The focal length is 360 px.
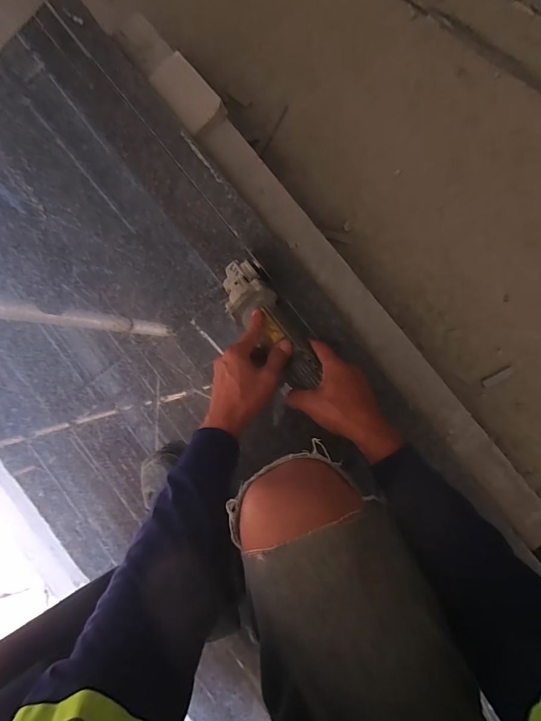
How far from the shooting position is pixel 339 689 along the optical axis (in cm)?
26.2

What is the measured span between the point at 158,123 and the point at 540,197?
72.7cm

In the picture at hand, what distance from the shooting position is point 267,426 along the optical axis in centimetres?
59.9

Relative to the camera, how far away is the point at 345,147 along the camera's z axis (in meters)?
0.756

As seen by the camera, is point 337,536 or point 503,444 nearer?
point 337,536

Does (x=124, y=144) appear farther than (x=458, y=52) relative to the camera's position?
No

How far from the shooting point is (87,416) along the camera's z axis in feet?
2.112

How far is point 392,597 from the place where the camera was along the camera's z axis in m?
0.286

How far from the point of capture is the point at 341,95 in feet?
2.470

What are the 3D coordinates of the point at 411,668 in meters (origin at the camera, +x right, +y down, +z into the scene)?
(0.105, 0.230, 0.267)

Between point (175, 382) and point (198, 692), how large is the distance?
536 millimetres

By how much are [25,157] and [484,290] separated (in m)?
0.903

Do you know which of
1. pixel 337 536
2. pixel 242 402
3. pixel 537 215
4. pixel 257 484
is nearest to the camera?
pixel 337 536

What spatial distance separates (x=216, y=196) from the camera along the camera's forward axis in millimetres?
603

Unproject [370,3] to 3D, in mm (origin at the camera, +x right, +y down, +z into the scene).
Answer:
(208, -741, 746)

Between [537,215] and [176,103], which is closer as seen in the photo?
[176,103]

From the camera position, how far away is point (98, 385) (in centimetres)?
64.2

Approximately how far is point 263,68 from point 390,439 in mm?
823

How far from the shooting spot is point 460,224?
725mm

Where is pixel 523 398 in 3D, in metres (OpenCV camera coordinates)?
(0.511, 0.077, 0.726)

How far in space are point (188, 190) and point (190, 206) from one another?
2.7cm

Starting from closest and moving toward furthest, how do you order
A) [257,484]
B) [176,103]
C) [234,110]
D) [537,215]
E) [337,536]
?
[337,536] < [257,484] < [176,103] < [537,215] < [234,110]

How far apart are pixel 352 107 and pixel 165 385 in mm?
685
